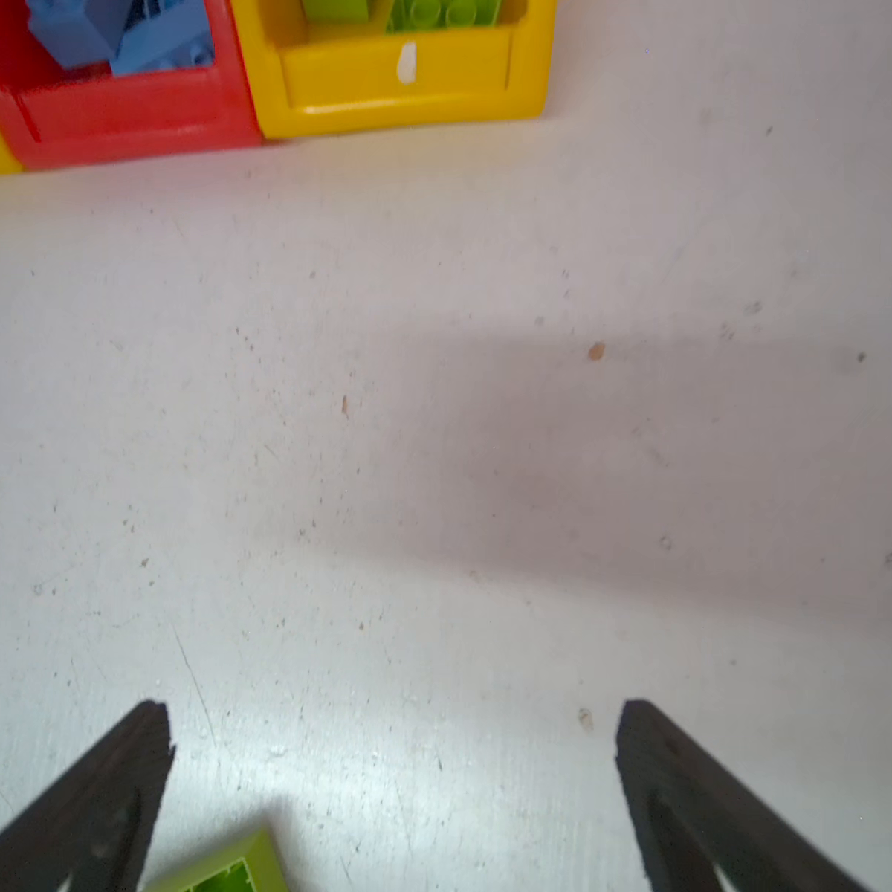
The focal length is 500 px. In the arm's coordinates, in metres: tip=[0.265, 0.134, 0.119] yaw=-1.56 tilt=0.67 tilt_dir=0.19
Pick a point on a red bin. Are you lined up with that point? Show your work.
Red bin: at (91, 116)
Going straight down, the gripper lands at: (436, 632)
Error right in the picture ≈ -0.152 m
Error up in the picture ≈ 0.210 m
Picture right, in the arm's axes = (cos(yaw), sin(yaw)) = (cos(-1.56), sin(-1.56)) = (0.011, -1.000)
Picture up, in the arm's axes = (-sin(yaw), cos(yaw)) = (1.000, 0.011)
Move = error right × picture right + error up × picture up = -0.152 × (0.011, -1.000) + 0.210 × (1.000, 0.011) = (0.208, 0.154) m
Goal = tip + move = (0.265, 0.134) + (0.208, 0.154) = (0.473, 0.288) m
Length of the move = √(0.208² + 0.154²) = 0.259 m
Lined up (within 0.02 m)? 0.259 ≥ 0.02, so no
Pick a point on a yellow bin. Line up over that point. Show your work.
Yellow bin: at (334, 79)
Going straight down, the gripper lands at: (436, 632)
Error right in the picture ≈ -0.038 m
Error up in the picture ≈ 0.211 m
Picture right, in the arm's axes = (cos(yaw), sin(yaw)) = (cos(-1.56), sin(-1.56)) = (0.011, -1.000)
Picture up, in the arm's axes = (-sin(yaw), cos(yaw)) = (1.000, 0.011)
Move = error right × picture right + error up × picture up = -0.038 × (0.011, -1.000) + 0.211 × (1.000, 0.011) = (0.211, 0.040) m
Goal = tip + move = (0.265, 0.134) + (0.211, 0.040) = (0.476, 0.174) m
Length of the move = √(0.211² + 0.040²) = 0.215 m
Already lined up (within 0.02 m)? 0.215 ≥ 0.02, so no
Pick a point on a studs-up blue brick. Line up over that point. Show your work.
Studs-up blue brick: at (76, 29)
Going straight down, the gripper lands at: (436, 632)
Error right in the picture ≈ -0.158 m
Error up in the picture ≈ 0.248 m
Picture right, in the arm's axes = (cos(yaw), sin(yaw)) = (cos(-1.56), sin(-1.56)) = (0.011, -1.000)
Picture up, in the arm's axes = (-sin(yaw), cos(yaw)) = (1.000, 0.011)
Move = error right × picture right + error up × picture up = -0.158 × (0.011, -1.000) + 0.248 × (1.000, 0.011) = (0.246, 0.161) m
Goal = tip + move = (0.265, 0.134) + (0.246, 0.161) = (0.511, 0.295) m
Length of the move = √(0.246² + 0.161²) = 0.294 m
Already lined up (within 0.02 m)? 0.294 ≥ 0.02, so no
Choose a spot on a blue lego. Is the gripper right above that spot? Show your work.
Blue lego: at (170, 35)
Going straight down, the gripper lands at: (436, 632)
Error right in the picture ≈ -0.120 m
Error up in the picture ≈ 0.252 m
Picture right, in the arm's axes = (cos(yaw), sin(yaw)) = (cos(-1.56), sin(-1.56)) = (0.011, -1.000)
Picture up, in the arm's axes = (-sin(yaw), cos(yaw)) = (1.000, 0.011)
Move = error right × picture right + error up × picture up = -0.120 × (0.011, -1.000) + 0.252 × (1.000, 0.011) = (0.251, 0.123) m
Goal = tip + move = (0.265, 0.134) + (0.251, 0.123) = (0.516, 0.257) m
Length of the move = √(0.251² + 0.123²) = 0.280 m
Lined up (within 0.02 m)? 0.280 ≥ 0.02, so no
